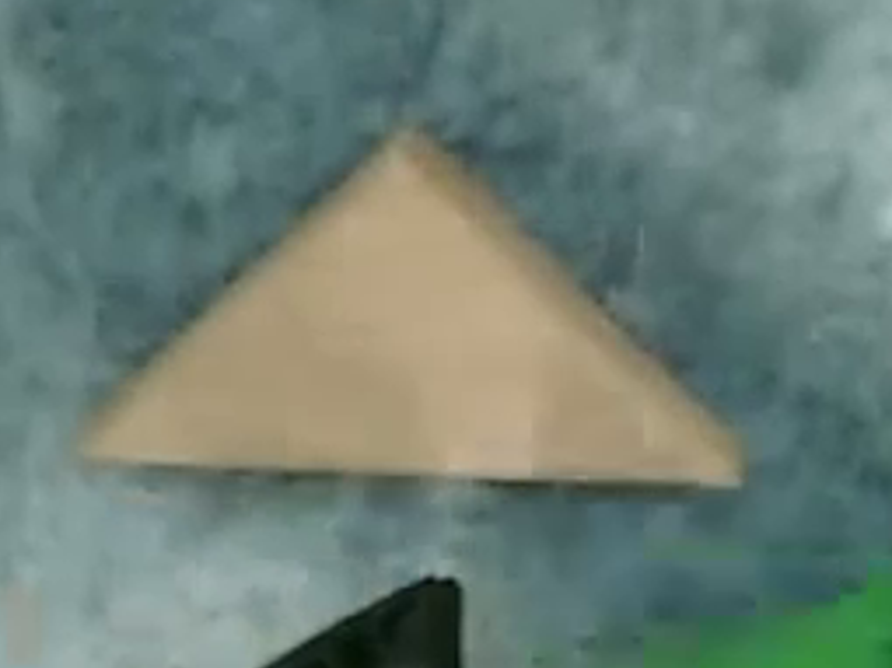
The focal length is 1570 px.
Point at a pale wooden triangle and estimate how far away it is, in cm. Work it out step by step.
Location: (418, 354)
Edge pixels: (412, 474), (425, 142)
Apparent size = sqrt((425 - 412)**2 + (474 - 142)**2) = 332 px
Real size ~ 2.4 cm
Distance = focal length * real size / apparent size = 1570 * 2.4 / 332 = 11.3 cm
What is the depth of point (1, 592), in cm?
12.7
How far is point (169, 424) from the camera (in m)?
0.111
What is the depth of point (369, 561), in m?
0.125
